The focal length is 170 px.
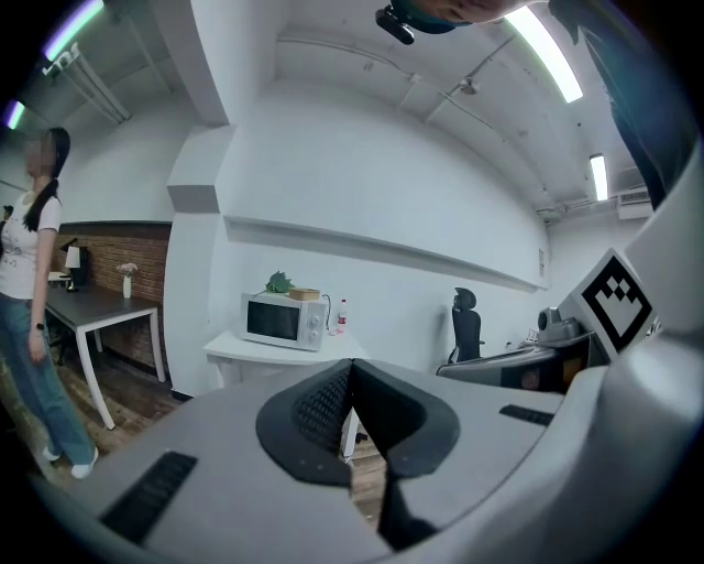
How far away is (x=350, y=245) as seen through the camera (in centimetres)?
132.9

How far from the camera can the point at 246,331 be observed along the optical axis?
0.745m

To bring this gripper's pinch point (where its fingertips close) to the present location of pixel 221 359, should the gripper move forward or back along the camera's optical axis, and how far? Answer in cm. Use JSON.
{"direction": "forward", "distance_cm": 49.6}

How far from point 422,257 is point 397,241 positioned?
1.368 feet

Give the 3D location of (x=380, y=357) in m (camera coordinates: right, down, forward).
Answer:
(0.275, 0.719, 1.428)

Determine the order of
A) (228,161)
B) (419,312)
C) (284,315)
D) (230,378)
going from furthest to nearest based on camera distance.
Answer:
(419,312)
(230,378)
(228,161)
(284,315)

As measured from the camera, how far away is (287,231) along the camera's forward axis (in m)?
1.196

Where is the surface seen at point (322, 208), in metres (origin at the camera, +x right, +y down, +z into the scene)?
(-0.195, -0.508, 1.129)

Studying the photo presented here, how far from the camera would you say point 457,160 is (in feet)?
5.029

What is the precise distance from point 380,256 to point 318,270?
0.537 metres

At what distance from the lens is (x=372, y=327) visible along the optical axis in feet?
4.575

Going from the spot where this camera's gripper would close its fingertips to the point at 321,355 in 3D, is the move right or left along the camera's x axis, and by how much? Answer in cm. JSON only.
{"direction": "left", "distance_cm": 14.7}

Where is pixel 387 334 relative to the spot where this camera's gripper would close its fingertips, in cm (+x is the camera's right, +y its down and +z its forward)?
(33.3, 44.5, 133.0)

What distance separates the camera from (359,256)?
134.8 centimetres

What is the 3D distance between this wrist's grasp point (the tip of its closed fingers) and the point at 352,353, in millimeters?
807

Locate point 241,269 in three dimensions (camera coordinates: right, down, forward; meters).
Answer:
(-0.809, -0.075, 1.106)

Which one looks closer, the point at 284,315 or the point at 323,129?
the point at 284,315

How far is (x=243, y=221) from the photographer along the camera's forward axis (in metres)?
1.058

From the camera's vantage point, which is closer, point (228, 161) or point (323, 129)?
point (228, 161)

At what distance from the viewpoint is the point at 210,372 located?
0.594m

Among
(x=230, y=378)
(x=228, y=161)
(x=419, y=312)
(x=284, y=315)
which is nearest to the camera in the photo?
(x=284, y=315)

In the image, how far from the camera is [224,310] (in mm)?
1070

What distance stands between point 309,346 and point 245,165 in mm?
1319

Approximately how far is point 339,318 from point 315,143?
141.9cm

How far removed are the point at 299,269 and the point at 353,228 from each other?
19.93 inches

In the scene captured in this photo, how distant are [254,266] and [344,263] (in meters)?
0.692

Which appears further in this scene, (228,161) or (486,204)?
(486,204)
